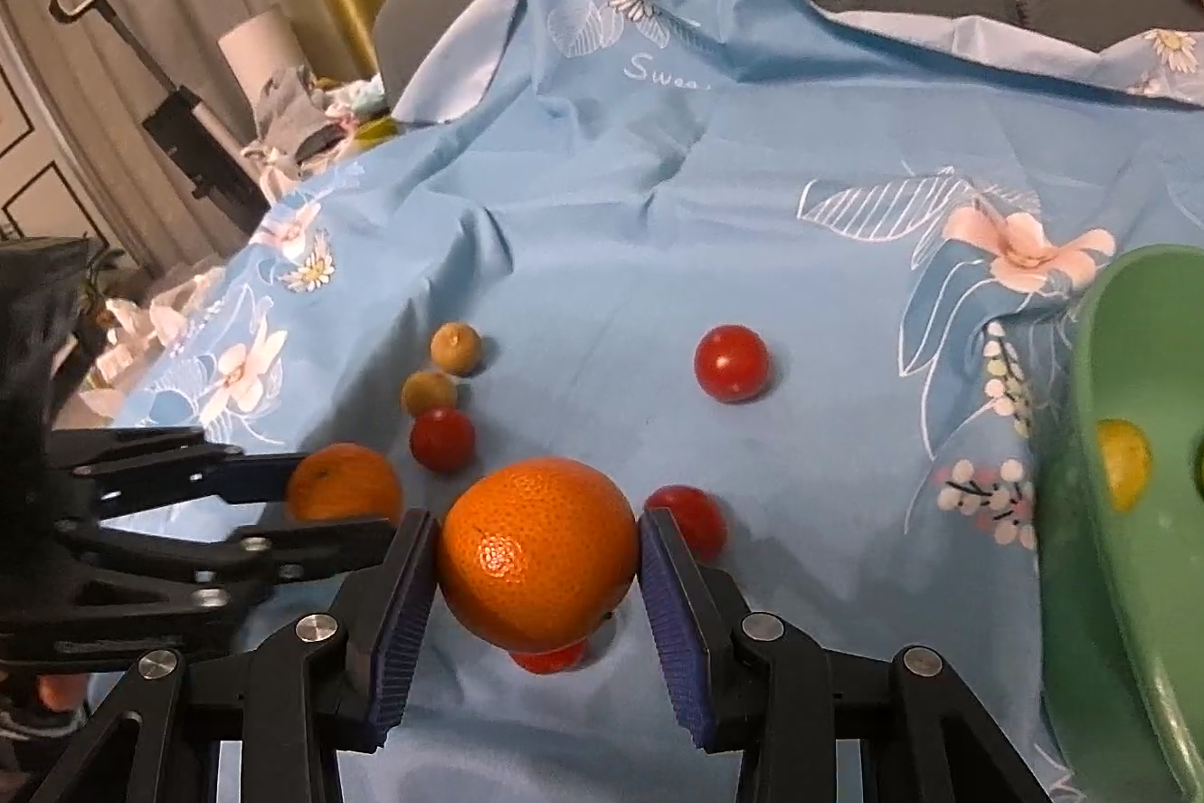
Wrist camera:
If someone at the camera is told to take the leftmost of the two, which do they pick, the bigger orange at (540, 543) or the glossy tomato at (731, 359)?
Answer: the bigger orange
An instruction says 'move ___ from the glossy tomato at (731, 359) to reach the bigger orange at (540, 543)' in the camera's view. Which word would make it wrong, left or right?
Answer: right
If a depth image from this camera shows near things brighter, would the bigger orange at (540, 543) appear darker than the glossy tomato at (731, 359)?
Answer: no
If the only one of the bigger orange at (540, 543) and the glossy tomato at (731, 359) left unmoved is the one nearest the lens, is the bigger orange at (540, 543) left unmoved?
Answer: yes
